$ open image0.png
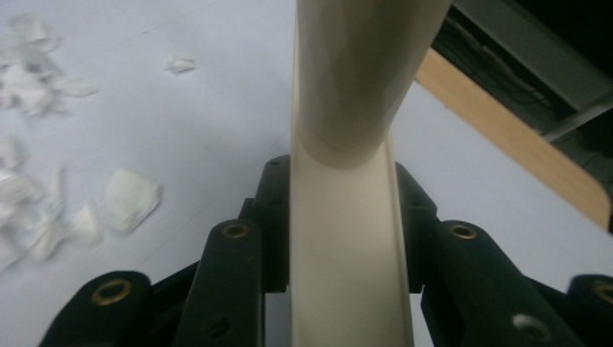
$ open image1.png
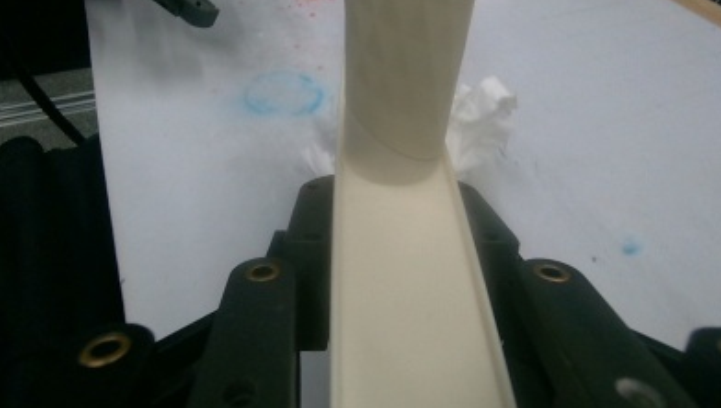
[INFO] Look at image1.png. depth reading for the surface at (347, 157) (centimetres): 10
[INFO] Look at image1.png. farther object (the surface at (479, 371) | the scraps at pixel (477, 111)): scraps at pixel (477, 111)
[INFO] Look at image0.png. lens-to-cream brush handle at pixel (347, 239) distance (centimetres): 8
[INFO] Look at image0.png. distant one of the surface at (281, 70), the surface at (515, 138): surface at (515, 138)
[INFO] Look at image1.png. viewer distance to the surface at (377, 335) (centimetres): 7
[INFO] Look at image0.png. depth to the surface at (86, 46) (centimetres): 20
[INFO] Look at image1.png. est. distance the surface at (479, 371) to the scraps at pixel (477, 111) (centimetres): 14
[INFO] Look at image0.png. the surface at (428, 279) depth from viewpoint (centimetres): 7
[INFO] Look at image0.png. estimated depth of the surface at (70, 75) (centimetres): 18
